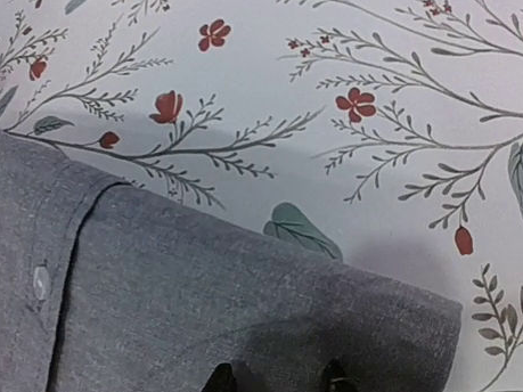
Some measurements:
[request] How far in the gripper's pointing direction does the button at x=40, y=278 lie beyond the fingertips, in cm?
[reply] 3.9cm in the pointing direction.
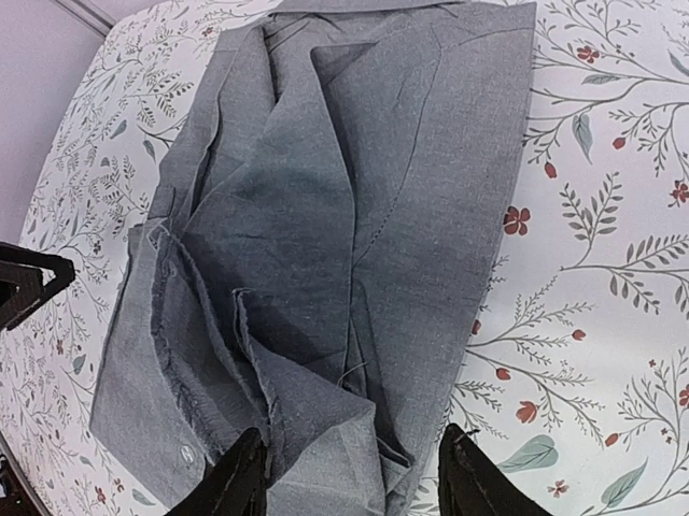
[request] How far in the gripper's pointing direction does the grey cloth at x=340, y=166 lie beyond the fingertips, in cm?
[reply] 13.5cm in the pointing direction.
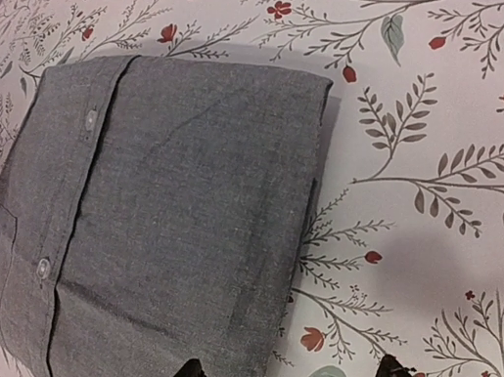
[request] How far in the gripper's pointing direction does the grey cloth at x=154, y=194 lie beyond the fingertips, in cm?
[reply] 7.4cm in the pointing direction.
